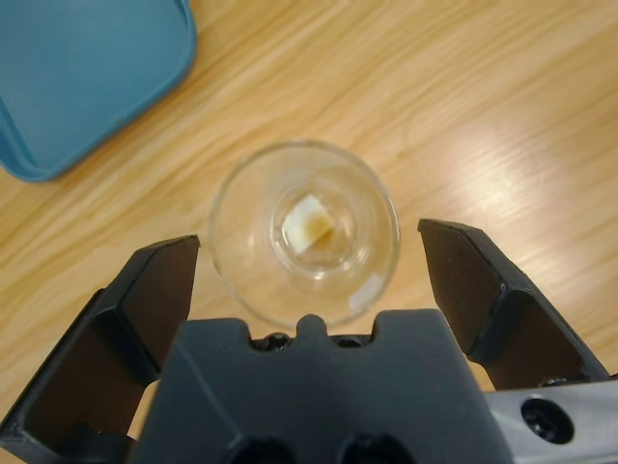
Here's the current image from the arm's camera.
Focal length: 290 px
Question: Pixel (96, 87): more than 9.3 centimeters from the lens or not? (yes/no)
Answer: yes

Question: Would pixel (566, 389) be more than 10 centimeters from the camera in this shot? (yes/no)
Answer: no

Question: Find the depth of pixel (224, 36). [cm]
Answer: 17.4 centimeters

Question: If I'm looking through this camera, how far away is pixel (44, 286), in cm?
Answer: 21.7 centimeters

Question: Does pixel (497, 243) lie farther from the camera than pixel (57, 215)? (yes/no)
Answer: no

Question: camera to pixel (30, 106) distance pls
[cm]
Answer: 19.8 centimeters

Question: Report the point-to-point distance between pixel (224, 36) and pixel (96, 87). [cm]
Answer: 9.5 centimeters

